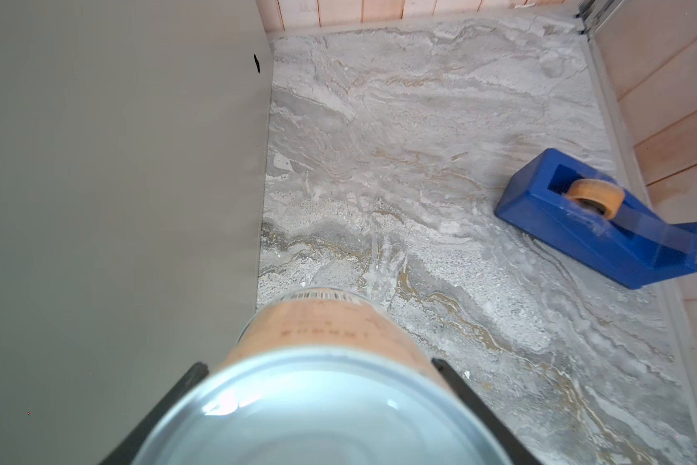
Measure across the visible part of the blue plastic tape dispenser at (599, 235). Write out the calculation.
Actual size ≈ 8.6 cm
Edge pixels: (585, 265), (623, 188)
Apparent size = √((623 - 585)² + (265 - 188)²) = 86 px
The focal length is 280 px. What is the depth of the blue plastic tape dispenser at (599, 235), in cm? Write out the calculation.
Distance = focal length × actual size / apparent size = 280 × 8.6 / 86 = 28.0 cm
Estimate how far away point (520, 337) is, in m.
0.298
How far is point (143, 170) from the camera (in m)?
0.158
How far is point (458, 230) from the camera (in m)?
0.337
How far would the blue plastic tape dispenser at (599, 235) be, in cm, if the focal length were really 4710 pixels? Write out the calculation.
Distance = focal length × actual size / apparent size = 4710 × 8.6 / 86 = 471.0 cm
